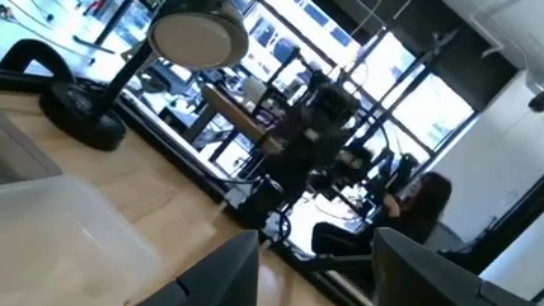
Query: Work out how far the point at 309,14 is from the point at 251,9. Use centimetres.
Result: 63.3 centimetres
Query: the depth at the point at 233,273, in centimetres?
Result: 7.7 centimetres
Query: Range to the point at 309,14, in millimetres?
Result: 4504 millimetres
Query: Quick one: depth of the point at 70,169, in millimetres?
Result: 502 millimetres
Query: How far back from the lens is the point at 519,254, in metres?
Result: 3.525 metres
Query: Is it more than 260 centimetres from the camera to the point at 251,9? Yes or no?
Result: yes
